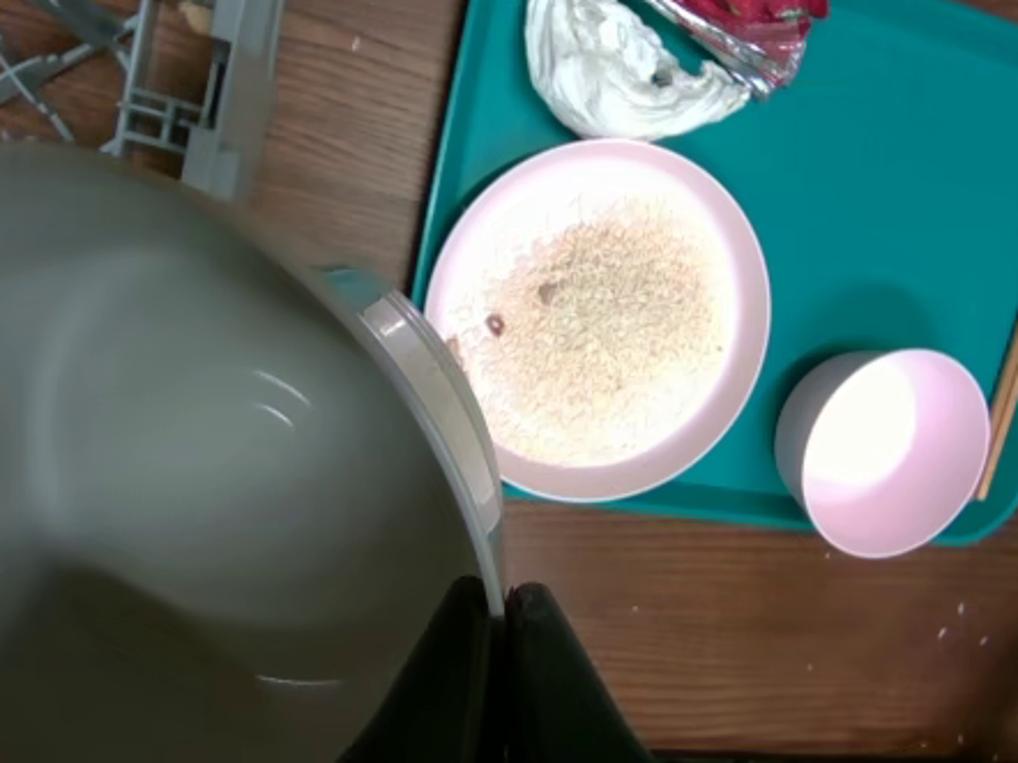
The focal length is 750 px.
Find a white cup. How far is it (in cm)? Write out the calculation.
Pixel: (885, 420)
Edge pixels: (777, 454), (986, 454)
Span in pixels = 986 − 777 = 209 px
Actual span ≈ 11.9 cm
Distance = focal length × actual span ÷ span in pixels = 750 × 11.9 ÷ 209 = 42.7 cm
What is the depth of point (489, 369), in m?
0.388
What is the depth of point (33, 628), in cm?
13.5
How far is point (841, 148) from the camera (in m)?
0.416
